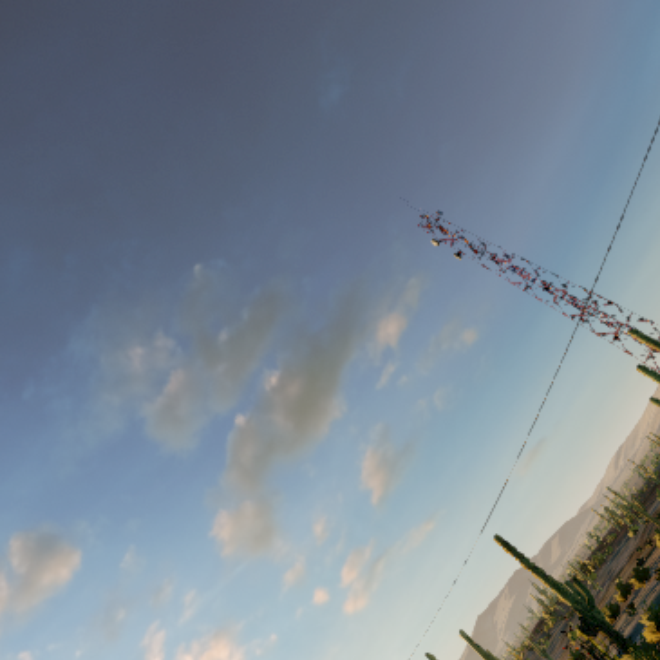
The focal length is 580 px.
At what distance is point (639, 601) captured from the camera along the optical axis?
53.3m

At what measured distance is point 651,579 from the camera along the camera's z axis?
55.6 m

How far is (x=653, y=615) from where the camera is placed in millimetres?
29573

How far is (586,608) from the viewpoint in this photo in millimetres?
30165

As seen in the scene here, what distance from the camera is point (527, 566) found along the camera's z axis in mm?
31947
